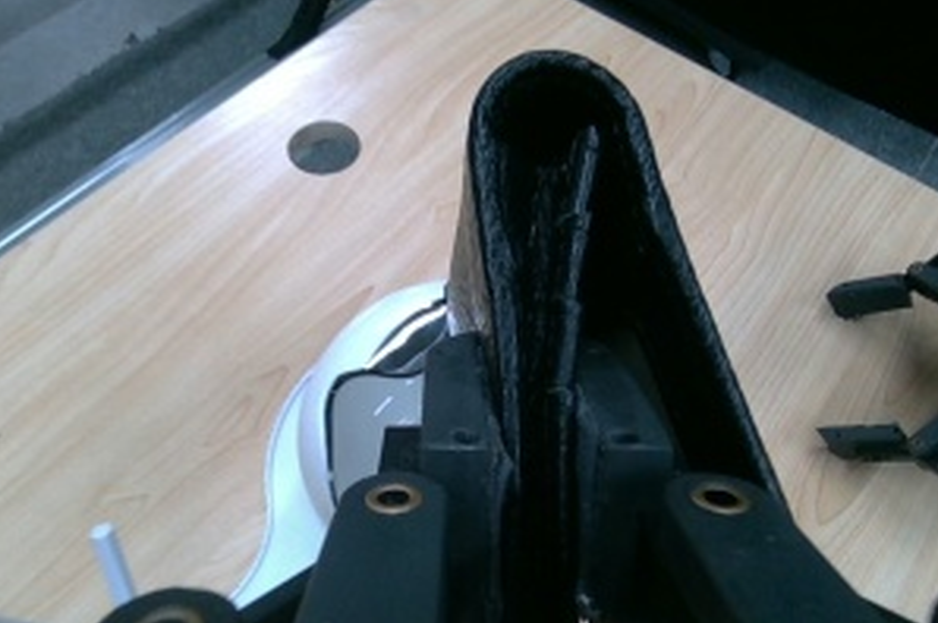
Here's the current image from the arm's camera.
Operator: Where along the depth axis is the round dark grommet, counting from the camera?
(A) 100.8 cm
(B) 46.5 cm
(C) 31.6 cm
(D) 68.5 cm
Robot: B
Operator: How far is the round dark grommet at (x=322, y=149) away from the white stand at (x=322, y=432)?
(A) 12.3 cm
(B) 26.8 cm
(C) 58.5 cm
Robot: B
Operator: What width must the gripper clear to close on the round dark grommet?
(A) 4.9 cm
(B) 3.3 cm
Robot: A
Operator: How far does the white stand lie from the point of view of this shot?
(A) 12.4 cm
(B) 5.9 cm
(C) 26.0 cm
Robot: C
